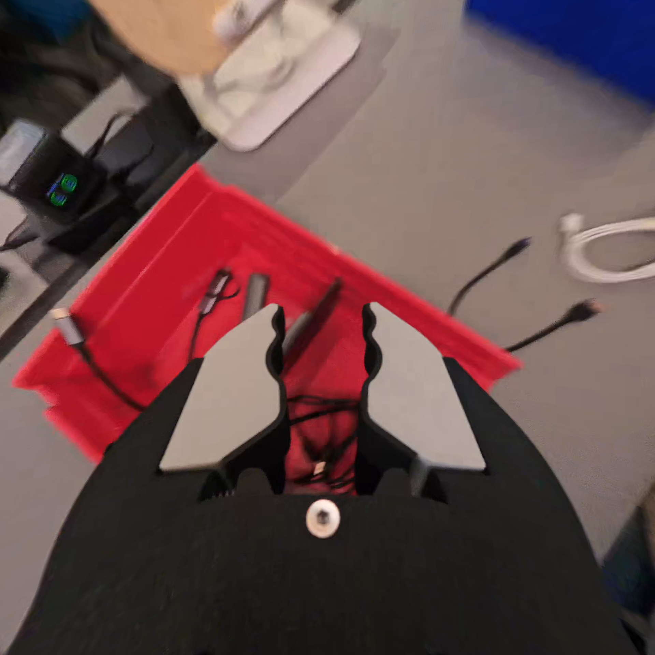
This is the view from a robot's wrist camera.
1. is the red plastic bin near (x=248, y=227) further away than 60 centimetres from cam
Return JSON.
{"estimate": false}
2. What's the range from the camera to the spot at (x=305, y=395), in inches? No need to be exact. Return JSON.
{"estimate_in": 11}
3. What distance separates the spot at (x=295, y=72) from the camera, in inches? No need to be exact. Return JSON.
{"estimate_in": 14}
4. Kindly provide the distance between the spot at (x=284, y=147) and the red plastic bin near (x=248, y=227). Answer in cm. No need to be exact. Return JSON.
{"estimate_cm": 16}
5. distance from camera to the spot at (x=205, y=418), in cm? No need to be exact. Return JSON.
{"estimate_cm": 7}
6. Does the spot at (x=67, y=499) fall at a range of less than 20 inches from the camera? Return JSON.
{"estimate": true}
